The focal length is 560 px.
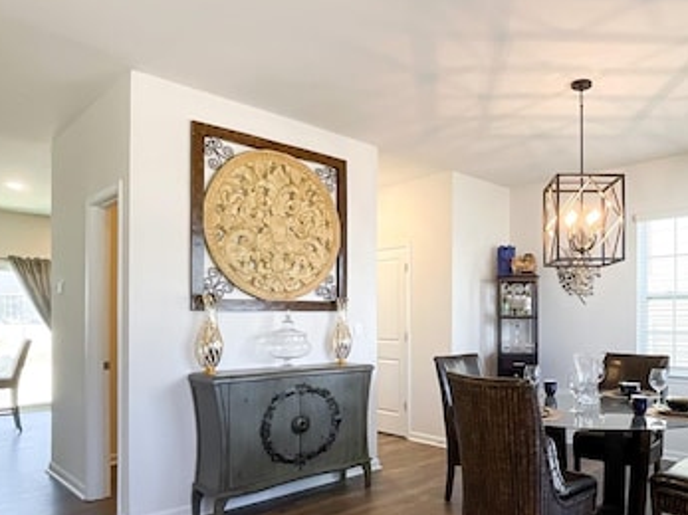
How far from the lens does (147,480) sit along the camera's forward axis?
3530mm

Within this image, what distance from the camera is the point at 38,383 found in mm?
8580

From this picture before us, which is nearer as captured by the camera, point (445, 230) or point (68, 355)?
point (68, 355)

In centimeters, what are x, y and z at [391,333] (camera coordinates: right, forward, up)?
(54, 590, -81)

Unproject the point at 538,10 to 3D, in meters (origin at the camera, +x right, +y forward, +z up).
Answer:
(0.90, 2.53, 1.12)

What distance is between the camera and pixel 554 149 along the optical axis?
458 cm

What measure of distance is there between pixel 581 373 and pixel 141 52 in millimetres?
3057

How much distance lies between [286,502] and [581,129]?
3.31 m

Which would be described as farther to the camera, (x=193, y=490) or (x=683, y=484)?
(x=193, y=490)

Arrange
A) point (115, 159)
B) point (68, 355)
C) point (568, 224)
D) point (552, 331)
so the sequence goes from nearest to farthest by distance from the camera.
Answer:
1. point (568, 224)
2. point (115, 159)
3. point (68, 355)
4. point (552, 331)

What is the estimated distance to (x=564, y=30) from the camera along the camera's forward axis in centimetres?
267

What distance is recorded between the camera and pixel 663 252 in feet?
15.3

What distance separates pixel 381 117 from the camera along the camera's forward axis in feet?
13.4

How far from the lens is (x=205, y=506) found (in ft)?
12.2

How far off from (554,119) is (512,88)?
674 millimetres

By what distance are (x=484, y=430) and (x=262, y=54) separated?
2.31 m

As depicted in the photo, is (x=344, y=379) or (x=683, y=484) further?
(x=344, y=379)

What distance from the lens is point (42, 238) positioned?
8.65 meters

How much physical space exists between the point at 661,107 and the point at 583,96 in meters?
0.62

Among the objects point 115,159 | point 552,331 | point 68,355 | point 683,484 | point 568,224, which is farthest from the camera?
point 552,331

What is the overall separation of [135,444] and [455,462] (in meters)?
2.00

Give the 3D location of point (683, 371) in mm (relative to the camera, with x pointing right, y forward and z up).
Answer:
(2928, 4378, -981)

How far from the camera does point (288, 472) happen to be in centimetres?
370
